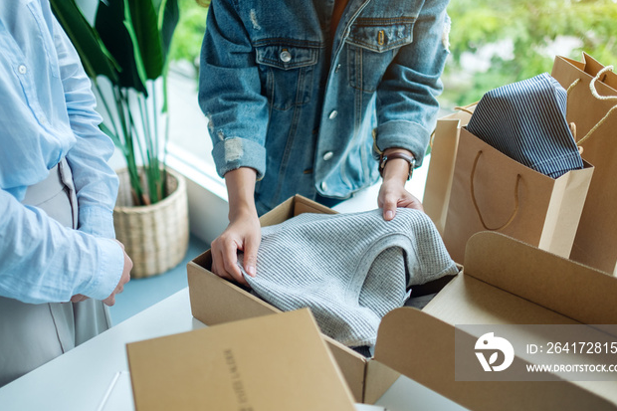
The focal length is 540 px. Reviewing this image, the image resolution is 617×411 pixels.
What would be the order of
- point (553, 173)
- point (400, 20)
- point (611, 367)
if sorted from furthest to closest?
point (400, 20) > point (553, 173) > point (611, 367)

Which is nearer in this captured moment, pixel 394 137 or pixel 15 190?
pixel 15 190

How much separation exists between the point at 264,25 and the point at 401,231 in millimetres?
504

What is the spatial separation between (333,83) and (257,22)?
0.20 meters

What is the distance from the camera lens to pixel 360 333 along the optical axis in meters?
0.70

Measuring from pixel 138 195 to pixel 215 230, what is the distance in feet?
1.33

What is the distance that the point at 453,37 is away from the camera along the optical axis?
2.65m

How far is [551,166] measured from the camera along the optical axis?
2.63 feet

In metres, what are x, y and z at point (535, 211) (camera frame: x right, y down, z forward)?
(0.34, 0.01, 0.80)

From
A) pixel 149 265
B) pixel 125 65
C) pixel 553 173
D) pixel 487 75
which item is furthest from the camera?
pixel 487 75

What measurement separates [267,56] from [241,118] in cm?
14

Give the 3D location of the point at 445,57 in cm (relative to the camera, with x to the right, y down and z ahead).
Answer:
(29, -31, 114)

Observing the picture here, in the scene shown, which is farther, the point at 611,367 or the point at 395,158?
the point at 395,158

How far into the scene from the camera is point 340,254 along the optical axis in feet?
2.66

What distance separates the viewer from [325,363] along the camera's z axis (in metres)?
0.47

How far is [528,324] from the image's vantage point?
0.73 m

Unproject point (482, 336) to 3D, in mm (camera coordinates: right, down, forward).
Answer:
(201, 152, 627)

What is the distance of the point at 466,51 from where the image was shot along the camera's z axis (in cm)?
269

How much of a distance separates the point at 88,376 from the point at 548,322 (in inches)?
25.0

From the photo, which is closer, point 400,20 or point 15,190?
point 15,190

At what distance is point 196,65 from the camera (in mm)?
2910

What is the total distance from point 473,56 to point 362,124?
1.75m

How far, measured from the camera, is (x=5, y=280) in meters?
0.73
